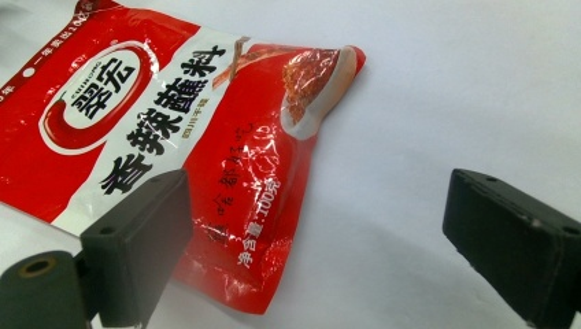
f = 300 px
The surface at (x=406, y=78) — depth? 17.0 centimeters.
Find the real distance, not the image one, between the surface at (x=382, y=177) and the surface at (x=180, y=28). 16.6 centimeters.
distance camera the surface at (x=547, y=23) 17.6 centimeters.
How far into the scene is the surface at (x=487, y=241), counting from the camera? 7.6 centimeters.
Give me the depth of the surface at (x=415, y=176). 14.3 centimeters.
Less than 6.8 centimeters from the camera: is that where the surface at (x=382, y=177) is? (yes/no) No.
